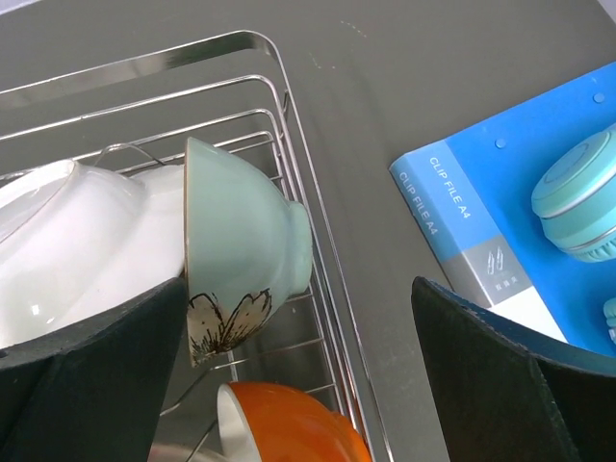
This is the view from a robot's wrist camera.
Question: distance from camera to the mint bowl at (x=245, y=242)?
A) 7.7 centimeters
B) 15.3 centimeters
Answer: B) 15.3 centimeters

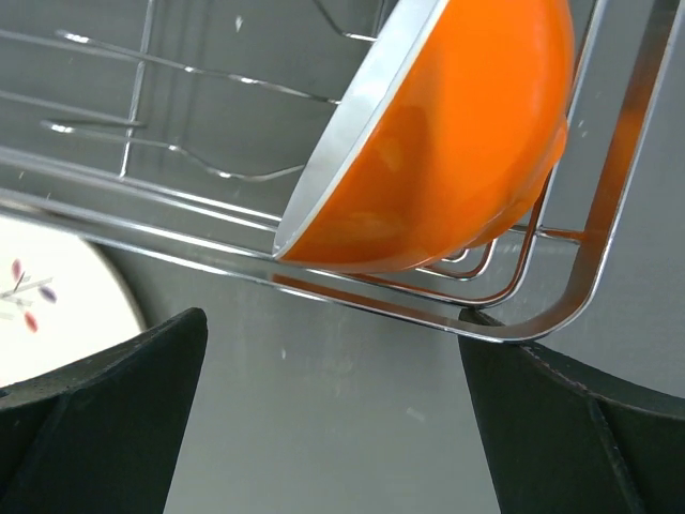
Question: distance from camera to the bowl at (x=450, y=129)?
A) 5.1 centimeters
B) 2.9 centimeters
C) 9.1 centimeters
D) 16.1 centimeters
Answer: C) 9.1 centimeters

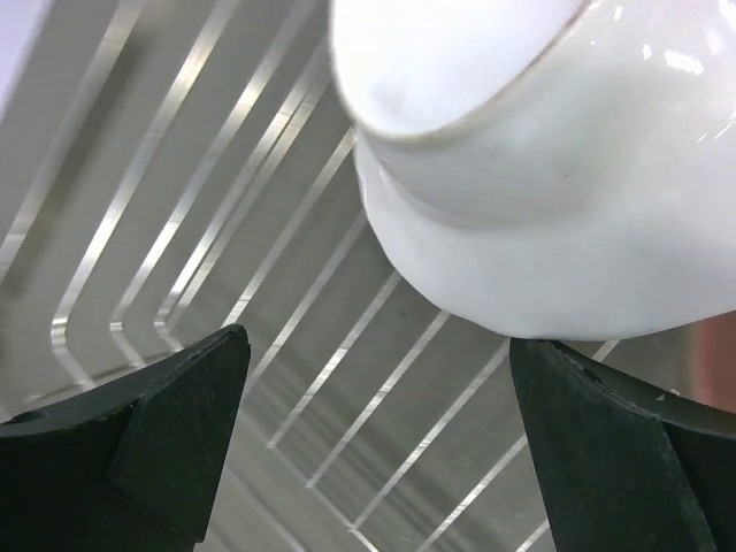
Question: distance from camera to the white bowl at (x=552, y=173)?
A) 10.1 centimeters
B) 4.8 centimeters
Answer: A) 10.1 centimeters

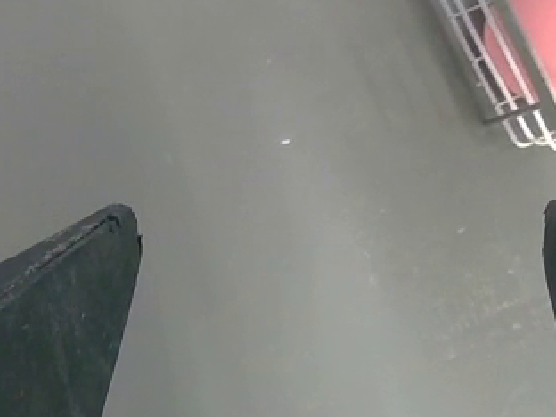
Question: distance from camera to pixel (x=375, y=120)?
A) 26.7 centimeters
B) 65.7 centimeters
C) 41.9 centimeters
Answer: C) 41.9 centimeters

